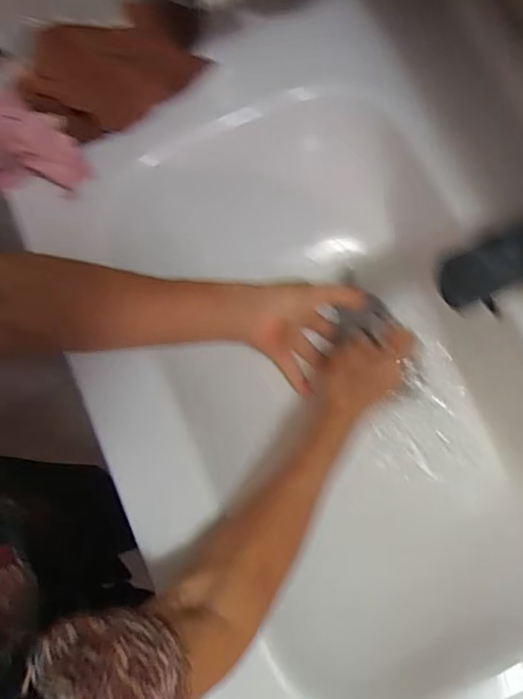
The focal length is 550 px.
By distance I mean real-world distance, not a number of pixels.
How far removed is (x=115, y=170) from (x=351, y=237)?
22.6cm

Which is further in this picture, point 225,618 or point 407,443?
point 407,443

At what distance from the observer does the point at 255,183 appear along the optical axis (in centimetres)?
52.9

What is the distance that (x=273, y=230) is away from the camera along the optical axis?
53.6 cm

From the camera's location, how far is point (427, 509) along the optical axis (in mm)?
505

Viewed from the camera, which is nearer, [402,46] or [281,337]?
[281,337]

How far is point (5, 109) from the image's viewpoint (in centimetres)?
48.4

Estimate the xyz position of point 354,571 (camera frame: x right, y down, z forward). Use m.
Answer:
(0.085, 0.201, 0.485)

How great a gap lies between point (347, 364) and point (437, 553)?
189 millimetres

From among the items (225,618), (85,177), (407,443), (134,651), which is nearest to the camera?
(134,651)

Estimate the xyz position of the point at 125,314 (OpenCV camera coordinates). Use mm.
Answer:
(-100, -25, 424)

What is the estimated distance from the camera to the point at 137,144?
1.719ft

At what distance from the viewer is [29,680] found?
23.2cm

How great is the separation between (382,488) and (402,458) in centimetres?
3.9

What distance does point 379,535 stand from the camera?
502 mm

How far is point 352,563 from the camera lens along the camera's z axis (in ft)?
1.606

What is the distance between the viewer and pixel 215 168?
0.527 m

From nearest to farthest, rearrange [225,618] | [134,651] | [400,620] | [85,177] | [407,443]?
[134,651] → [225,618] → [400,620] → [85,177] → [407,443]

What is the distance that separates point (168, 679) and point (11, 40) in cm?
51.5

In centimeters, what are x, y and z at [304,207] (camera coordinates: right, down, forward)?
(4.3, -13.6, 53.0)

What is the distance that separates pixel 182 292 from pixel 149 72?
0.214 metres

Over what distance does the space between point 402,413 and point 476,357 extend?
0.319 ft
